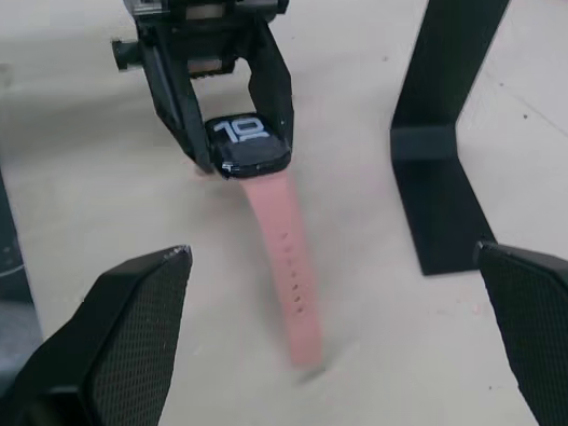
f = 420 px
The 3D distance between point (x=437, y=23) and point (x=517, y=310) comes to 19.8 cm.
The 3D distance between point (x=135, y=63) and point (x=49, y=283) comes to 13.7 cm.
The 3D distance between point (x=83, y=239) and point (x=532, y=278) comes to 25.3 cm.
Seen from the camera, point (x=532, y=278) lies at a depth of 7.8 cm.
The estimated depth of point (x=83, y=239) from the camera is 26.4 cm.
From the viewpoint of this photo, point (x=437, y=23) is 23.3 cm away.
